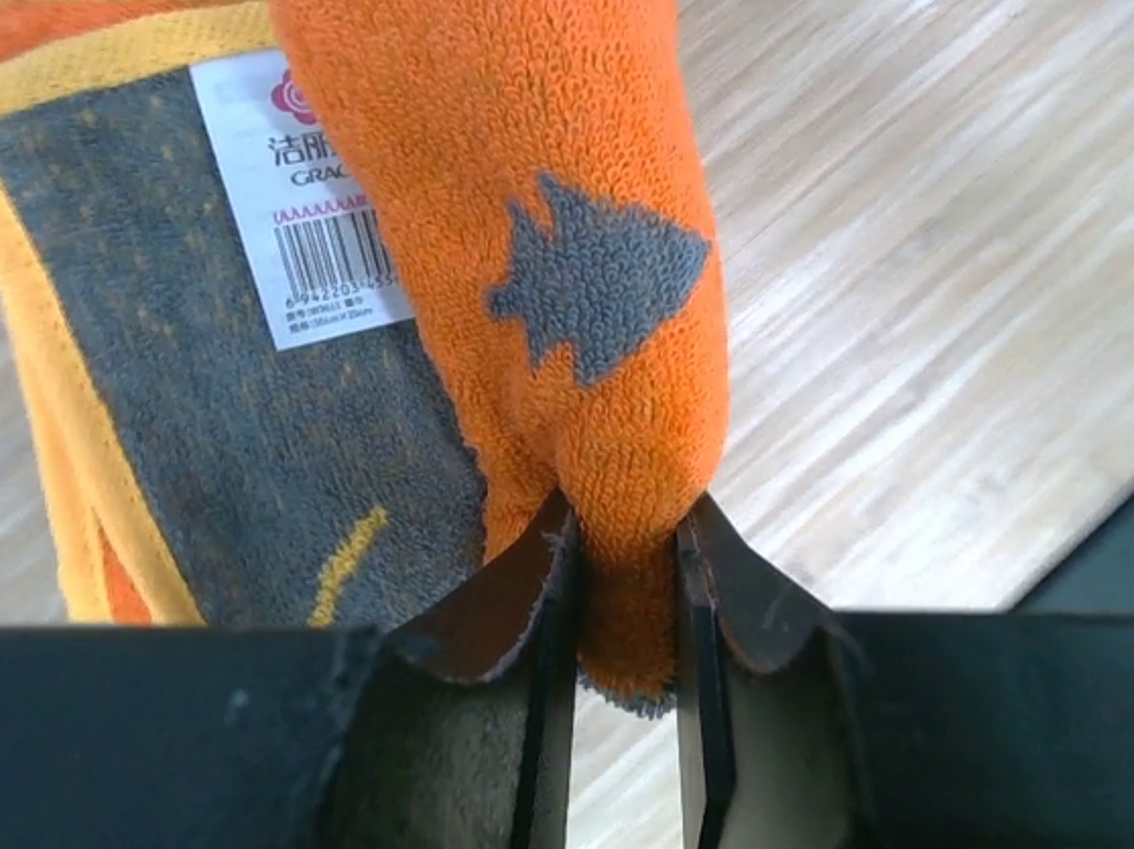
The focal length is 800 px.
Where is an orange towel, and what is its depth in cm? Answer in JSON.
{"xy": [480, 51], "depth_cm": 10.6}
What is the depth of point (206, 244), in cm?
12.7
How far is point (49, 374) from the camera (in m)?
0.12
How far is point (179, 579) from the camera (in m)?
0.13
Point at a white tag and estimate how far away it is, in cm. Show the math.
Location: (305, 218)
Edge pixels: (256, 54), (345, 335)
Span in the image = sqrt((345 - 256)^2 + (335 - 54)^2) = 295 px
True span ≈ 4.7 cm
Depth = focal length * true span / span in the image = 800 * 4.7 / 295 = 12.7 cm
